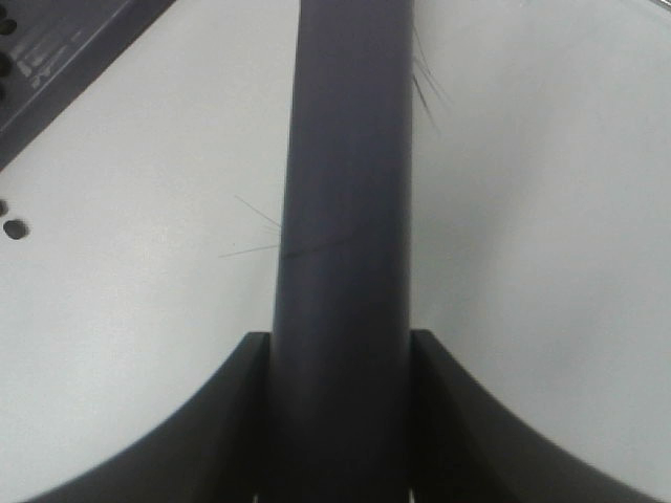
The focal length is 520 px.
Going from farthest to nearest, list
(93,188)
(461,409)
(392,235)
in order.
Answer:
1. (93,188)
2. (392,235)
3. (461,409)

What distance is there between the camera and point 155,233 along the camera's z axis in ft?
0.778

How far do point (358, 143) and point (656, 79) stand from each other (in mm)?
223

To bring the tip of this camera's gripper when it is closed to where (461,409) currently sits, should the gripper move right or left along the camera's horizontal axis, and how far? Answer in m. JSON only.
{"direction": "right", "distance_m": 0.020}

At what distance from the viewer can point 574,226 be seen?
256 millimetres

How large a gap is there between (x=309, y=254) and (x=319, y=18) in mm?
53

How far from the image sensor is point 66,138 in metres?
0.233

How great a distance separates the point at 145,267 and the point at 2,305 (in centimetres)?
6.2

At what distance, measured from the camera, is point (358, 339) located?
98mm

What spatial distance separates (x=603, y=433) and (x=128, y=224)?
246 mm

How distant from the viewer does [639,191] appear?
0.259m

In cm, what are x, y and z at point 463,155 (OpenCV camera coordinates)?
(6.1, -3.7, 25.0)

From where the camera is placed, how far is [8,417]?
234 mm

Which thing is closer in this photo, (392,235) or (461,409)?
(461,409)

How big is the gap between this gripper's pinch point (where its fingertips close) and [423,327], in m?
0.136

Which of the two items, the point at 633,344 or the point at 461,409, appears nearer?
the point at 461,409

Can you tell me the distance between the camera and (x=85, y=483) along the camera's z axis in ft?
0.208

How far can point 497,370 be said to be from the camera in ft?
0.830

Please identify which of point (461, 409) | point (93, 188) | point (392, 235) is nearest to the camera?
point (461, 409)

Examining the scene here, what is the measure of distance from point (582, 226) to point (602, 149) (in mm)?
39

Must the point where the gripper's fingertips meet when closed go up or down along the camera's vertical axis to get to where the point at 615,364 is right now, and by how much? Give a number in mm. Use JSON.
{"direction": "down", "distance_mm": 33}

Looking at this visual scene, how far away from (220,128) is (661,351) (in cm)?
23.8

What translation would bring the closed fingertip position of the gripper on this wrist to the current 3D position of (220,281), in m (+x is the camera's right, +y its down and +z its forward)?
(-0.053, -0.009, 0.120)

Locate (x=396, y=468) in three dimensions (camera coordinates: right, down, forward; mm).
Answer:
(11, 43, 97)

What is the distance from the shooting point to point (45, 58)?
22.3cm

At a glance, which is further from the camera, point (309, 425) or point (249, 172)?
point (249, 172)

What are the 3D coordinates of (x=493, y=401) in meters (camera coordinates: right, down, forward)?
(0.026, 0.028, 0.088)
